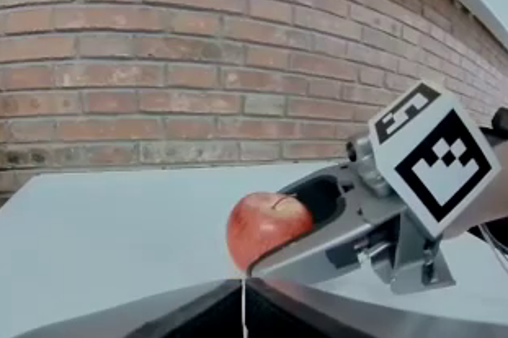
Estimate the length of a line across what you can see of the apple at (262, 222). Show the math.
Actual span ≈ 6.9 cm
Endpoints: (227, 245), (297, 201)
Span in pixels = sqrt((297 - 227)^2 + (245 - 201)^2) = 83 px
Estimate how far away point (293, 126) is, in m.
0.66
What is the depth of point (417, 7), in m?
0.69
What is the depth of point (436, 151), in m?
0.12
